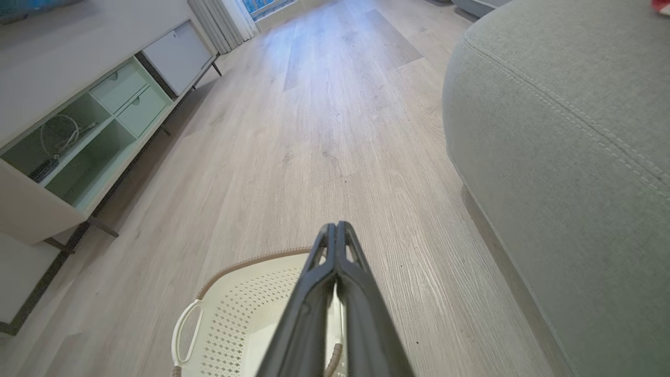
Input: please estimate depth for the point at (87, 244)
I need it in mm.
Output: 1250
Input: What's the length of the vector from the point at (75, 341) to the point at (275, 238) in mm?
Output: 763
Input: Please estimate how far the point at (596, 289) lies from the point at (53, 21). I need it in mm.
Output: 2343
